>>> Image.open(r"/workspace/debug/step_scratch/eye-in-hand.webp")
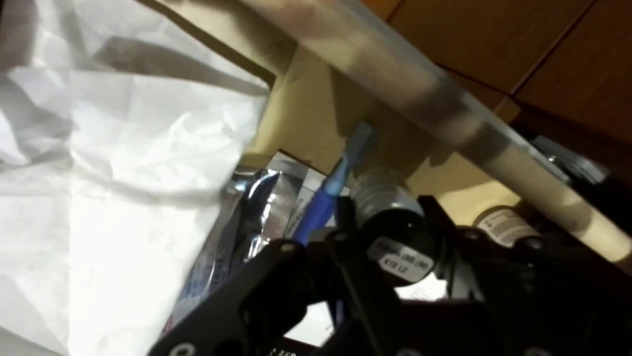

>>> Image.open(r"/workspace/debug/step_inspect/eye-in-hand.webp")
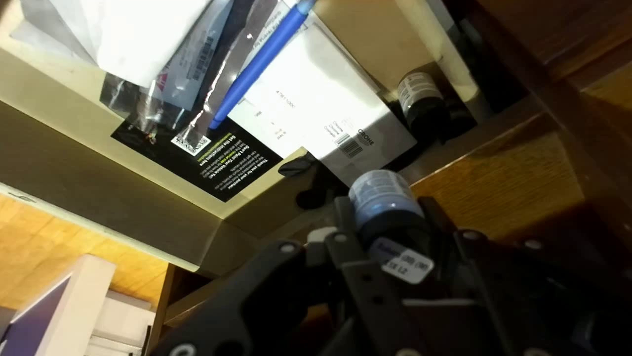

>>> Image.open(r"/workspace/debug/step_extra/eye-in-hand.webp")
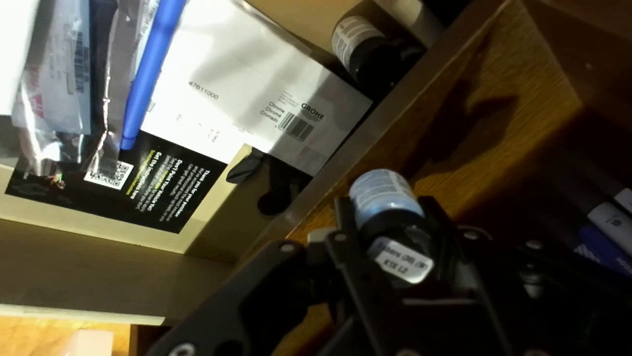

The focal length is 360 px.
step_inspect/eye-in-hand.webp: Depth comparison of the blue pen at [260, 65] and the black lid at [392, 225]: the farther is the blue pen.
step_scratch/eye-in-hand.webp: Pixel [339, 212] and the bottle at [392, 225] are 0.024 metres apart.
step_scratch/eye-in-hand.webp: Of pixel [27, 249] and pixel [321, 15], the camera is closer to pixel [321, 15].
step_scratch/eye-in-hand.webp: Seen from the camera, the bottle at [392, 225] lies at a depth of 0.136 metres.
